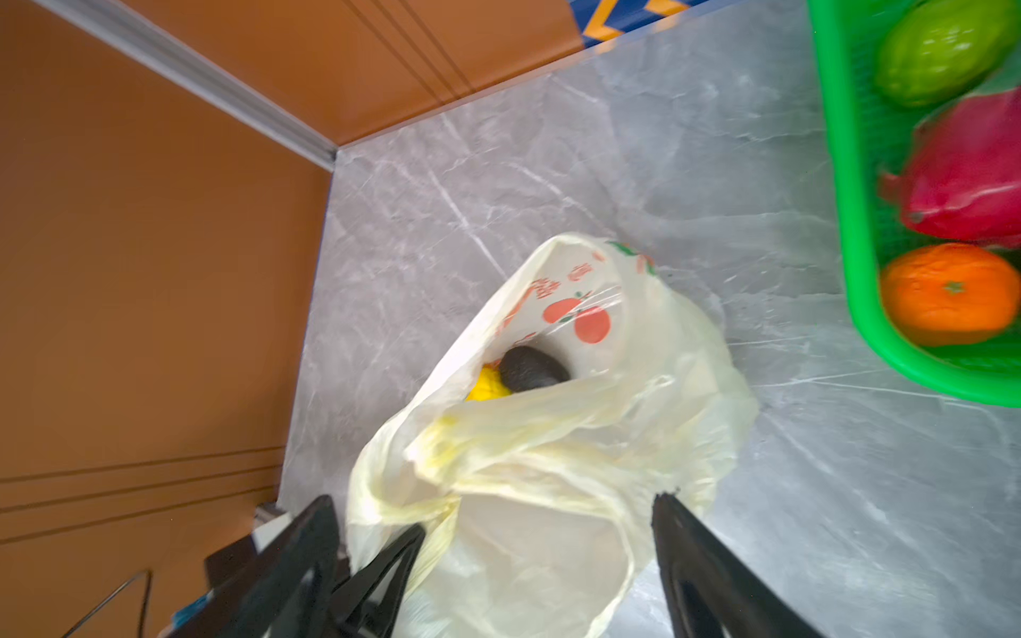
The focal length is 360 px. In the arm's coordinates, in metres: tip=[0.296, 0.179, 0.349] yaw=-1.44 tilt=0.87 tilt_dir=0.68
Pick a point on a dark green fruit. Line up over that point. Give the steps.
Dark green fruit: at (529, 370)
Going straight down, the gripper lands at: (666, 430)
Offset right in the picture ~ -0.132 m
Offset up in the picture ~ 0.062 m
Picture right, in the arm's axes = (cos(yaw), sin(yaw)) = (cos(-1.44), sin(-1.44)) = (0.130, -0.991)
Picture up, in the arm's axes = (-sin(yaw), cos(yaw)) = (0.991, 0.130)
Move = offset right * picture right + offset up * picture up = -0.132 * (0.130, -0.991) + 0.062 * (0.991, 0.130) = (0.044, 0.139) m
New position = tip + move = (0.296, 0.179) + (0.044, 0.139) = (0.340, 0.318) m
Distance to move = sqrt(0.044**2 + 0.139**2) = 0.146 m
Lined up to begin with (within 0.02 m)? 0.146 >= 0.02, so no
